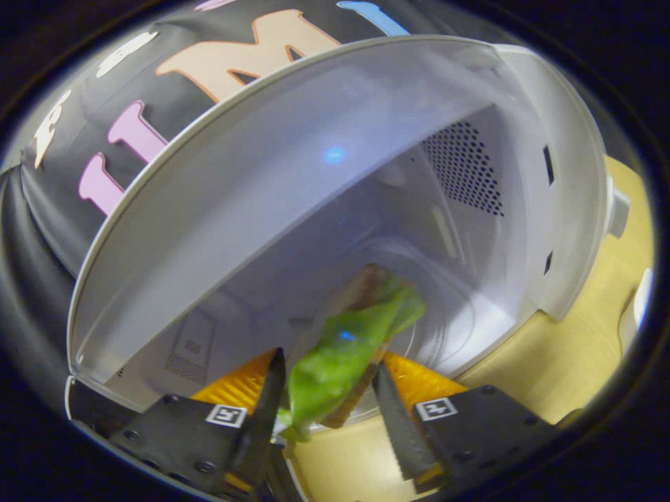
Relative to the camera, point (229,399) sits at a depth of 6.1 cm.
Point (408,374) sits 8.8 cm from the camera.
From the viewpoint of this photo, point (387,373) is 9.2 cm away.
